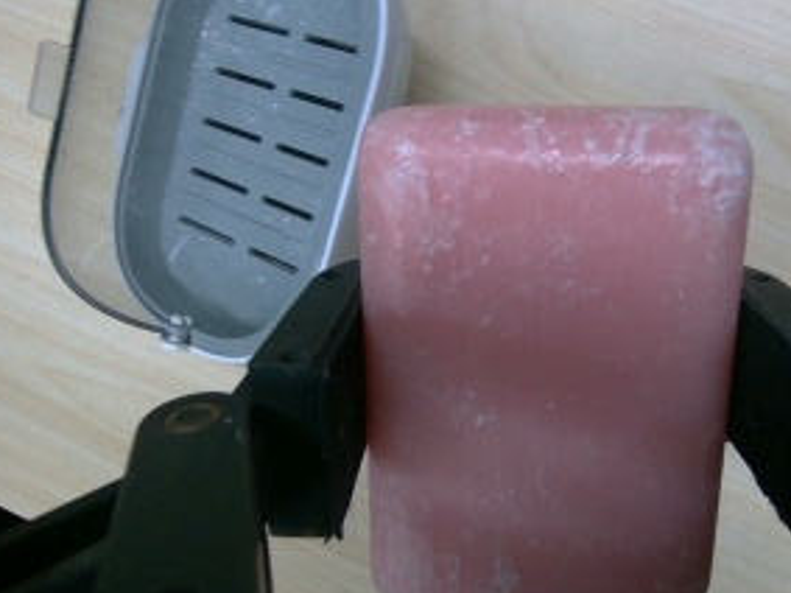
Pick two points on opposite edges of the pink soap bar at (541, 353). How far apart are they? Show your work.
True span ≈ 4.7 cm
Endpoints: (370, 353), (730, 353)
Span in the image = 730 − 370 = 360 px
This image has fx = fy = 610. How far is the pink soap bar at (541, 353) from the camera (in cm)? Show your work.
Distance = focal length × true span / span in the image = 610 × 4.7 / 360 = 8.0 cm
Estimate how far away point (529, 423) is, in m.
0.079
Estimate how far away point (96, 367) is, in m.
0.242
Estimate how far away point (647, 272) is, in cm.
7.4
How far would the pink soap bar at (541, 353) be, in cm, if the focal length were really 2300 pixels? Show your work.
Distance = focal length × true span / span in the image = 2300 × 4.7 / 360 = 30.0 cm
